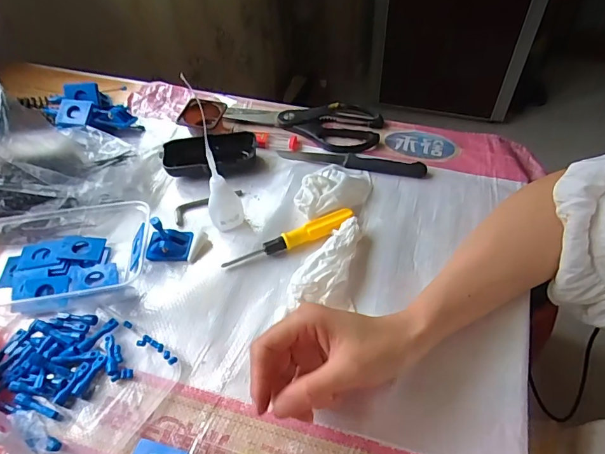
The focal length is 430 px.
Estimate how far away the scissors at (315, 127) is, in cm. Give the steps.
Edge pixels: (226, 110), (379, 136)
True span parallel to the image plane ≈ 20.3 cm
Span in the image = √((379 − 226)² + (136 − 110)²) = 155 px
Distance = focal length × true span ÷ span in the image = 430 × 20.3 ÷ 155 = 56.3 cm
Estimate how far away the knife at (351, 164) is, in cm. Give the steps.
Edge pixels: (277, 154), (428, 171)
True span parallel to the image plane ≈ 18.0 cm
Span in the image = √((428 − 277)² + (171 − 154)²) = 152 px
Distance = focal length × true span ÷ span in the image = 430 × 18.0 ÷ 152 = 50.9 cm
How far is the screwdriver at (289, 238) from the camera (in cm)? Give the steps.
Edge pixels: (222, 268), (354, 212)
True span parallel to the image plane ≈ 14.5 cm
Span in the image = √((354 − 222)² + (268 − 212)²) = 143 px
Distance = focal length × true span ÷ span in the image = 430 × 14.5 ÷ 143 = 43.6 cm
